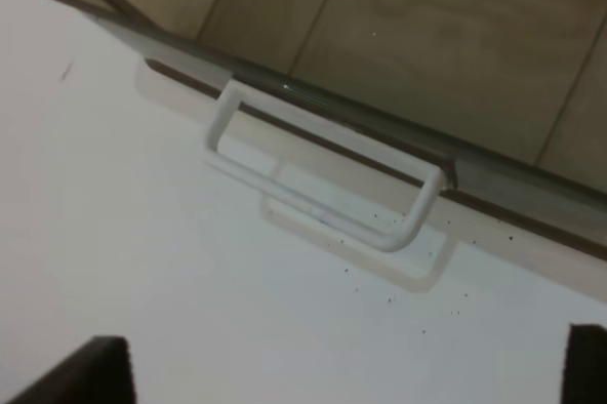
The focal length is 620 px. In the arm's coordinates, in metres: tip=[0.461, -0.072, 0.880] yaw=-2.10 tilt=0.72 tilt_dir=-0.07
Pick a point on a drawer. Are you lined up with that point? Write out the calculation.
Drawer: at (461, 49)
Spot straight below the gripper: (463, 358)
Gap right in the picture ≈ 0.006 m
Gap up in the picture ≈ 0.147 m
Picture right, in the arm's axes = (cos(yaw), sin(yaw)) = (cos(-2.10), sin(-2.10)) = (-0.505, -0.863)
Picture up, in the arm's axes = (-sin(yaw), cos(yaw)) = (0.863, -0.505)
Move = gap right * picture right + gap up * picture up = 0.006 * (-0.505, -0.863) + 0.147 * (0.863, -0.505) = (0.124, -0.079) m
Target = tip + move = (0.461, -0.072) + (0.124, -0.079) = (0.585, -0.151) m
Distance to move = sqrt(0.124^2 + (-0.079)^2) = 0.147 m
Lined up (within 0.02 m)? 0.147 >= 0.02, so no
